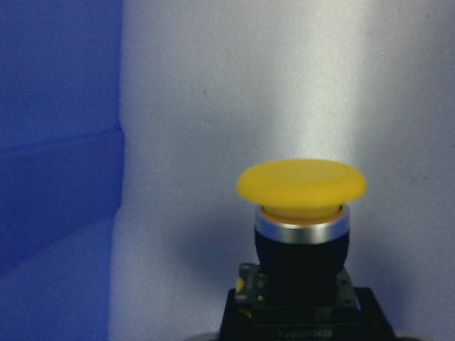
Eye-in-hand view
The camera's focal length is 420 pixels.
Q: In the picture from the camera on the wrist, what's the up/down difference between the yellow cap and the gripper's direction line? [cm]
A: Up 5.2 centimeters.
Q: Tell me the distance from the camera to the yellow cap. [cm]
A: 13.5 centimeters.
